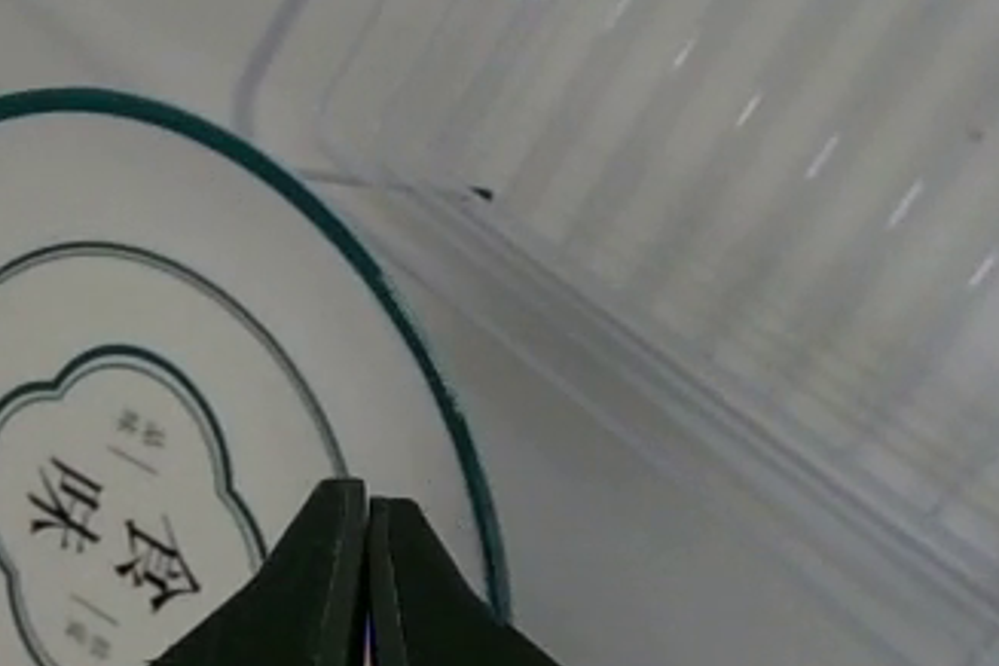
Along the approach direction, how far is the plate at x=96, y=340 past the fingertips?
71 mm
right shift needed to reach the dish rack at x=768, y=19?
yes
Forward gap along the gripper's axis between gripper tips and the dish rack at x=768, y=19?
274 mm
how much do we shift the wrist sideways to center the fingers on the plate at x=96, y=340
left by 51 mm
